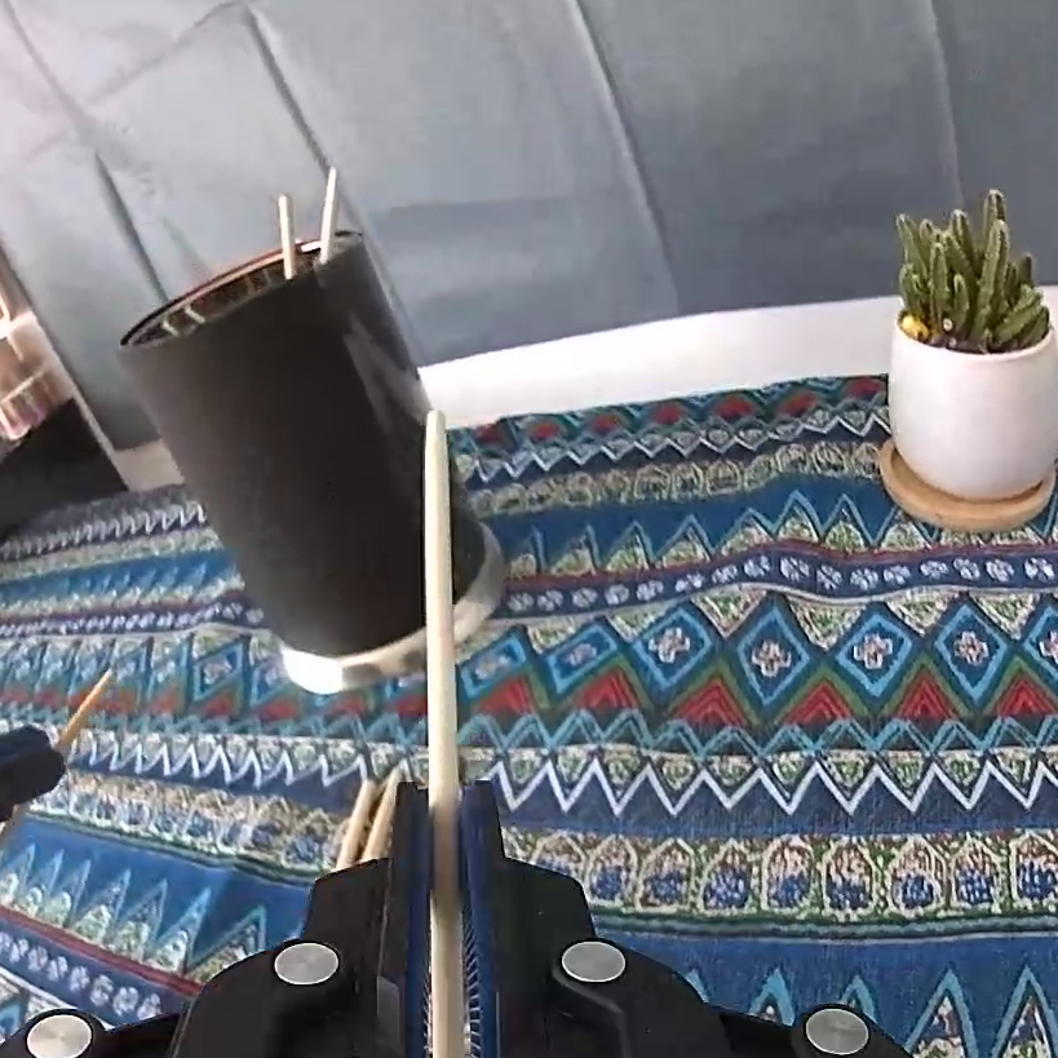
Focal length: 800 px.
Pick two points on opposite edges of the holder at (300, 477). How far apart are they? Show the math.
Physical span ≈ 9.8 cm
Edges: (205, 513), (423, 390)
Apparent span = √((423 - 205)² + (513 - 390)²) = 250 px
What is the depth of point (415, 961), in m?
0.081
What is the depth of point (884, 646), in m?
0.241
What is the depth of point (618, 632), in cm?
30.0
